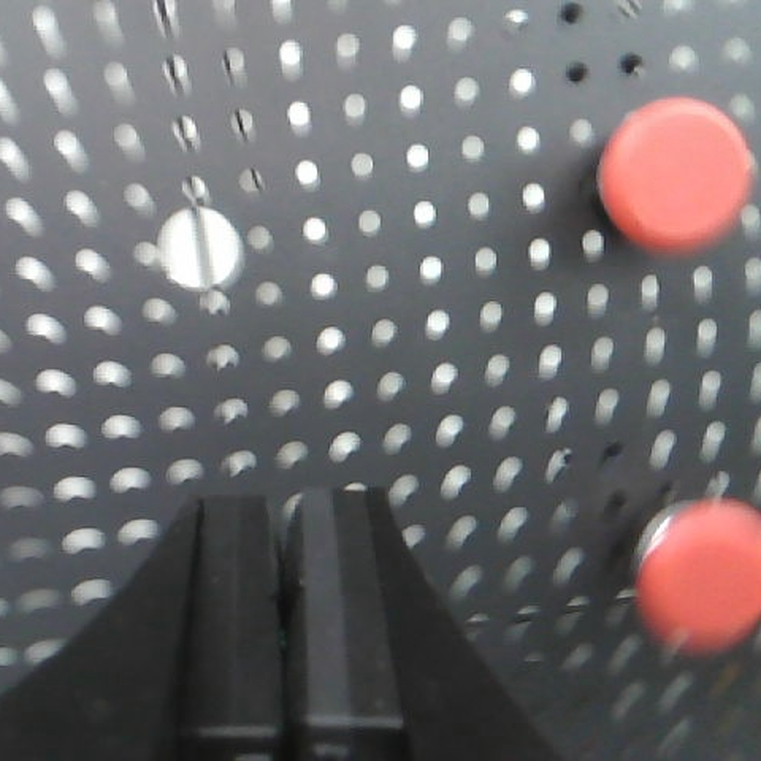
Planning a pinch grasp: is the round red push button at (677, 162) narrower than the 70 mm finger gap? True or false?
true
